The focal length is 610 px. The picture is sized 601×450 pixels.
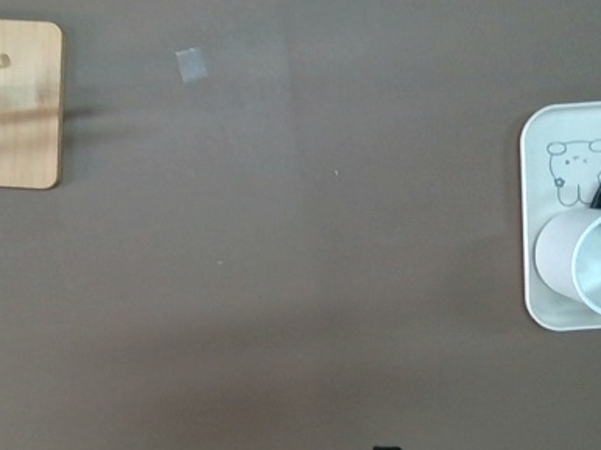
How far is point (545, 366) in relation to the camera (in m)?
0.629

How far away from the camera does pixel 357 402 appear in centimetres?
61.6

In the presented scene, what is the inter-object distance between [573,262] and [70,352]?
0.486 meters

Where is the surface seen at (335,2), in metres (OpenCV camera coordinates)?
(0.032, -0.214, 0.588)

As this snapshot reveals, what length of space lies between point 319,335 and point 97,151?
11.32 inches

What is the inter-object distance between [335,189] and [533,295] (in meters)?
0.221

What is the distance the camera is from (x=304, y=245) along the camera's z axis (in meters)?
0.602

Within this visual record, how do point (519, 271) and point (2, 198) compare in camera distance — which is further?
point (519, 271)

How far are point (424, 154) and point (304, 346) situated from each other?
223 mm

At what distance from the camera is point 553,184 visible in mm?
616

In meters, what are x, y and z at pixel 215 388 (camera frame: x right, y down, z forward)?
(-0.087, 0.166, 0.604)

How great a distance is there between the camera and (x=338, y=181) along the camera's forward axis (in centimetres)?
60.0

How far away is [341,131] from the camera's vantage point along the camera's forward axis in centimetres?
59.7

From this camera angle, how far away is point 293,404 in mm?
611

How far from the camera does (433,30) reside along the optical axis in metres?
0.597

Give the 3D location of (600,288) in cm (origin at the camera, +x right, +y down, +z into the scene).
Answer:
(29.3, 6.3, 62.5)

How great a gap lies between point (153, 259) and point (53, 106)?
179mm

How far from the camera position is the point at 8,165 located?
1.867 feet

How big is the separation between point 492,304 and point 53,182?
452mm
